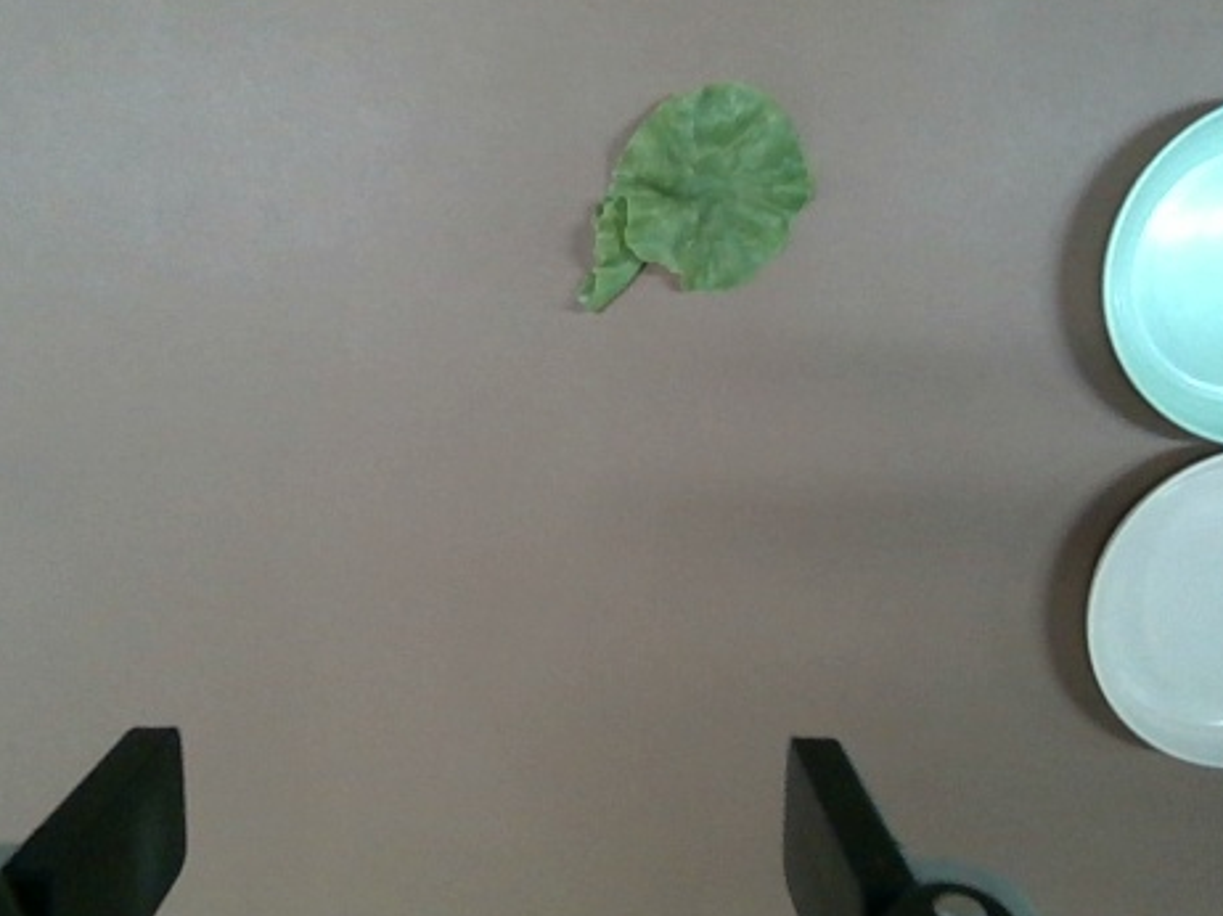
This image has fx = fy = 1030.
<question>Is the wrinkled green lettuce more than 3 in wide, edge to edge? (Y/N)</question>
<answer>Y</answer>
